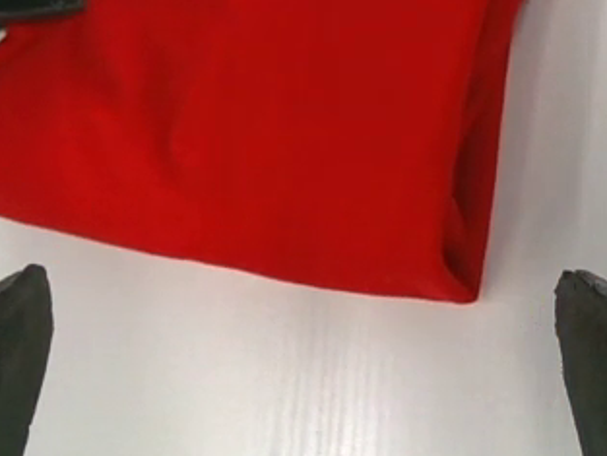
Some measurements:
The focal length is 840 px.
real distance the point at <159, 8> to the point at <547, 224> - 7.8 inches
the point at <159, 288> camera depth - 14.2 inches
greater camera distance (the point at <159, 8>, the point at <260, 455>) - the point at <159, 8>
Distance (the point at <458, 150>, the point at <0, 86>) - 9.6 inches
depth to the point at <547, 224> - 10.7 inches
